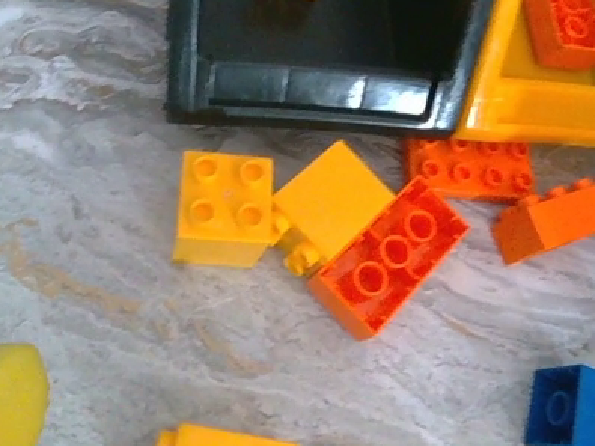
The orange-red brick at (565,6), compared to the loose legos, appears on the right side in the image.
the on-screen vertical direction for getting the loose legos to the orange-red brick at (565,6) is up
